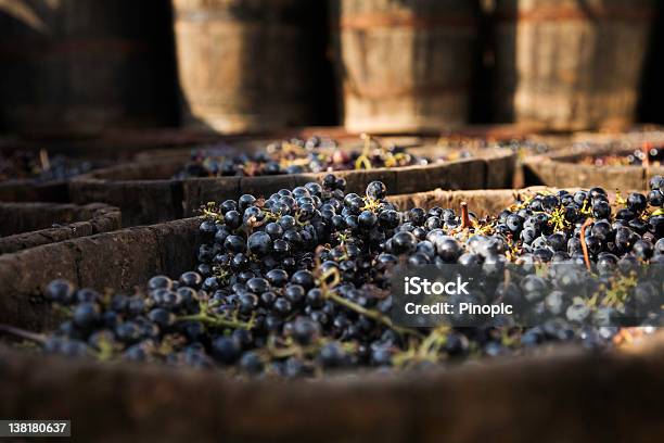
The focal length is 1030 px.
In this picture, how far from the camera is the wooden barrel @ x=187, y=195 (centimetres)? Roughly is fine. 133
